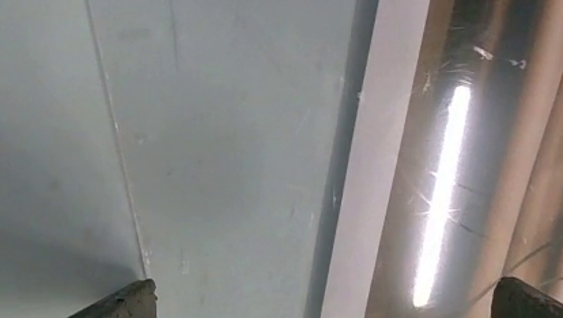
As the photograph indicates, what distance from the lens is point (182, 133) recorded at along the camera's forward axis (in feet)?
0.477

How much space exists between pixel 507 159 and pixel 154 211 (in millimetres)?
124

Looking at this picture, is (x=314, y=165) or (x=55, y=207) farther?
(x=314, y=165)

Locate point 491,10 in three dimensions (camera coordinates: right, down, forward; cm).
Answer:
(6.4, -4.5, 17.9)

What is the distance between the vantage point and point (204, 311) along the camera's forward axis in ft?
0.527

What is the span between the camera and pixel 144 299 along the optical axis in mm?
139

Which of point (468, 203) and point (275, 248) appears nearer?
point (275, 248)

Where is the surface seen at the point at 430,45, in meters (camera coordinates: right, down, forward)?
(0.044, -0.033, 0.172)

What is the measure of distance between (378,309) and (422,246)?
26 millimetres

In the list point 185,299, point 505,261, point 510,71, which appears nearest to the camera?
point 185,299

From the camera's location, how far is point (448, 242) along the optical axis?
199 millimetres

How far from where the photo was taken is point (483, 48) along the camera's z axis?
181mm

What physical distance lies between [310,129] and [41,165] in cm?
6.8

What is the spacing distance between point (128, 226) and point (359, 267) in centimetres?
7.4

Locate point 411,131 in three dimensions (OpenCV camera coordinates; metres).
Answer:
(0.040, -0.008, 0.177)

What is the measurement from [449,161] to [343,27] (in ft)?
0.196

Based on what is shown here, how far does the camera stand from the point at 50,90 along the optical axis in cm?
13.0

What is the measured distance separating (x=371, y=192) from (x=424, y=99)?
0.105 feet

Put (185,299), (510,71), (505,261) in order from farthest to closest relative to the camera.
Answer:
(505,261) > (510,71) > (185,299)

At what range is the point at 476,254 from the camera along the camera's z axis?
8.15 inches

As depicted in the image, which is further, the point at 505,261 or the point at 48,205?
the point at 505,261

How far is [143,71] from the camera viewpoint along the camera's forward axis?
0.452 feet

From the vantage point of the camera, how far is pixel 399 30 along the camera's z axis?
0.166 m
